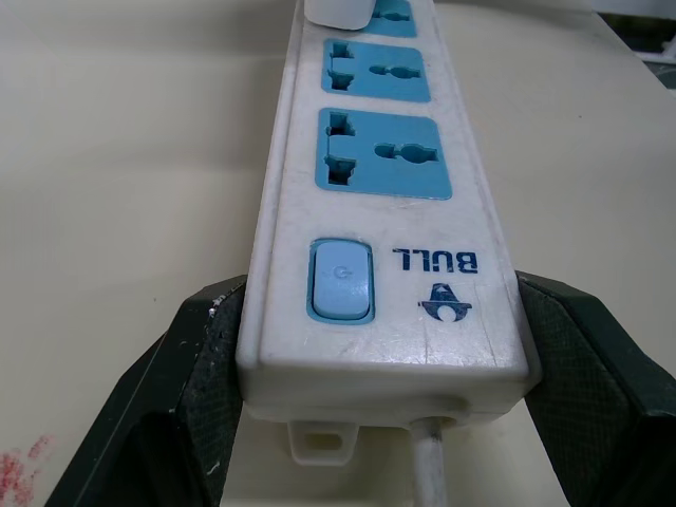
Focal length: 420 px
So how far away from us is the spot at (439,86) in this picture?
13.3 cm.
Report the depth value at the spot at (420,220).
9.4 cm.
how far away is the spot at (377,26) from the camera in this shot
15.0 cm.
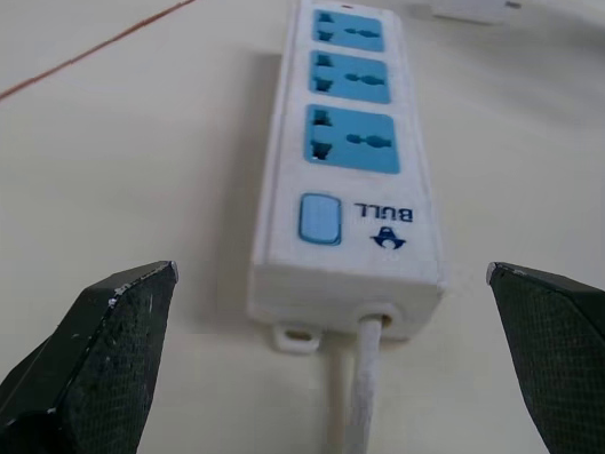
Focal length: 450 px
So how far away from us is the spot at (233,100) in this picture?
22.8 cm.
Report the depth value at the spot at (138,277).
8.2 cm.
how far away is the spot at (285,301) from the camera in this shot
12.8 cm.
